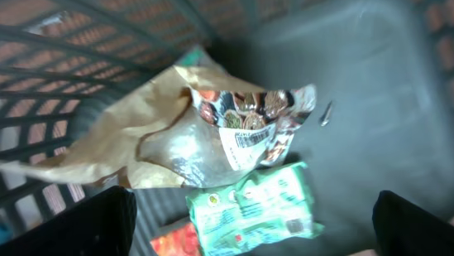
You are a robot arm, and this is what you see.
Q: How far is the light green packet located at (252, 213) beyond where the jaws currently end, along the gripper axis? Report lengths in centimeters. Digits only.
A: 10.8
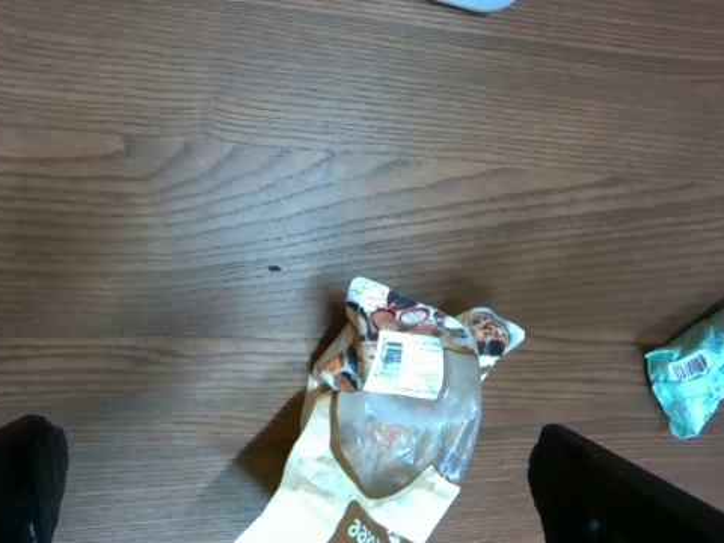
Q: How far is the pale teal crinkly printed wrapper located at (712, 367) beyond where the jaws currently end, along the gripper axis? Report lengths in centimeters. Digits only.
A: 23.5
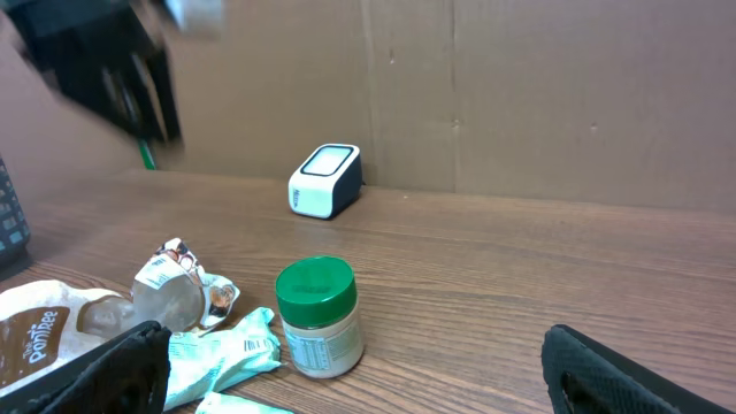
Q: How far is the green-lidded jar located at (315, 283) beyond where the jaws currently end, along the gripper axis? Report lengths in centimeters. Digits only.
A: 17.8
